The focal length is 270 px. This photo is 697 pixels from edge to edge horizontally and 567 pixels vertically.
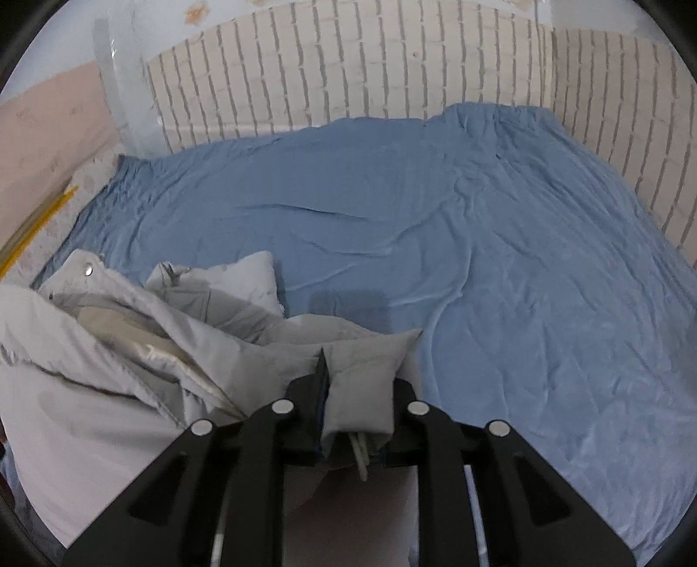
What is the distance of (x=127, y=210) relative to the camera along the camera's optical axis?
65.4 cm

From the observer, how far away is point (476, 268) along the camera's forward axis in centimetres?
34.6

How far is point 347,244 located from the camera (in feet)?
1.357

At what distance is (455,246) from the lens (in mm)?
378

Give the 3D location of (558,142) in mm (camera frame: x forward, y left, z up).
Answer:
(581, -690, 475)

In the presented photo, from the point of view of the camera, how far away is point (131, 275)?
16.08 inches

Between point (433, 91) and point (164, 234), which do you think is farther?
point (433, 91)

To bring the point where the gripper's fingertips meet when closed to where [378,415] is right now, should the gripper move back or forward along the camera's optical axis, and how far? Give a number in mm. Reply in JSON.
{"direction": "back", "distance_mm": 50}

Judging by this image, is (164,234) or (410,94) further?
(410,94)

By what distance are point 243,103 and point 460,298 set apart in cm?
117.9

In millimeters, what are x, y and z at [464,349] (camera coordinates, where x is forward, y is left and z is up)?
(267, -125, -68)

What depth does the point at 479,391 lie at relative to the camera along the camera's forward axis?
0.233 metres

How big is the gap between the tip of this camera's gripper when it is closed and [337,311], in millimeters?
195

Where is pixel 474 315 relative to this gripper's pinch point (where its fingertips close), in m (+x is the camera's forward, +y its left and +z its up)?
(0.165, -0.148, 0.002)

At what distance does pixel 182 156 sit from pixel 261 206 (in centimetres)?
81.5

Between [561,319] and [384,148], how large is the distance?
621 mm

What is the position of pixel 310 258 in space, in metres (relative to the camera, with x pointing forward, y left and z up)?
(0.399, 0.059, 0.042)

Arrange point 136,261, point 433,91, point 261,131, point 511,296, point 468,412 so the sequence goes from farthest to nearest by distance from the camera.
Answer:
point 261,131 > point 433,91 > point 136,261 > point 511,296 > point 468,412

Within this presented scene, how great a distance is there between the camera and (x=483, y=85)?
0.796 metres

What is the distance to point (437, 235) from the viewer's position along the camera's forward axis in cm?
39.8

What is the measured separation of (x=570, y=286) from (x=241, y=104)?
1291 millimetres

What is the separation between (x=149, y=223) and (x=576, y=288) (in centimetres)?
93.0

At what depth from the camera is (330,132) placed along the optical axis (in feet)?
2.731

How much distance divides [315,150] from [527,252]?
2.095 ft

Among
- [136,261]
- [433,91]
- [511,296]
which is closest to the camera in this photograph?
[511,296]

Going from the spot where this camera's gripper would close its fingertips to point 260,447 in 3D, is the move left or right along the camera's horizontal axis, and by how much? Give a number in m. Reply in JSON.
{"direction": "left", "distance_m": 0.025}

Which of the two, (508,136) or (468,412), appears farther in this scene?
(508,136)
